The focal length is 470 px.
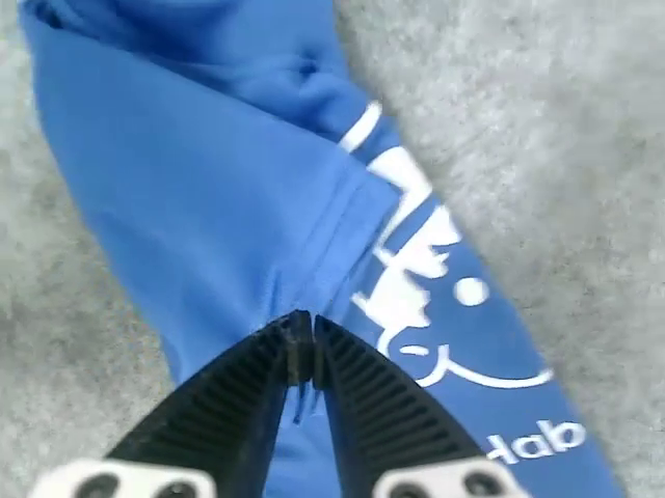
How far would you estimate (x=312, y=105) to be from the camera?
0.149m

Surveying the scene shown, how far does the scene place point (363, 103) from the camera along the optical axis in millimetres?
149

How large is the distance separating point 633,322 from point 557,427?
5.4 centimetres

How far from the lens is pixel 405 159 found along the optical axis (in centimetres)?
15.7

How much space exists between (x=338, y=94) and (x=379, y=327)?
0.087 m

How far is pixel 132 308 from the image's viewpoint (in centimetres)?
18.5

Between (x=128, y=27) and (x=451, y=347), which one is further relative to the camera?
(x=451, y=347)

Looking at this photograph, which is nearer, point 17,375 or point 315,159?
point 315,159

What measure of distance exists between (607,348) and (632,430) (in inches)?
1.88

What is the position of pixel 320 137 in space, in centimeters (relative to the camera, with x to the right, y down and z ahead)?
(-0.7, -3.6, 14.9)

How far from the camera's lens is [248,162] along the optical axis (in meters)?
0.150

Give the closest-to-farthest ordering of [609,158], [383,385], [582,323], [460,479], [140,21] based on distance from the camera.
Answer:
[460,479]
[383,385]
[140,21]
[609,158]
[582,323]

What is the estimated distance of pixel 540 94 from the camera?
0.545 ft

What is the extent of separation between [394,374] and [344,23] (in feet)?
0.379

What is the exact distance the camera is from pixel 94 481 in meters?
0.070

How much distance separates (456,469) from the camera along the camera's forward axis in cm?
7.5

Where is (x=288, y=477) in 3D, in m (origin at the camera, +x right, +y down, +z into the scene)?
(-0.022, 0.093, 0.191)
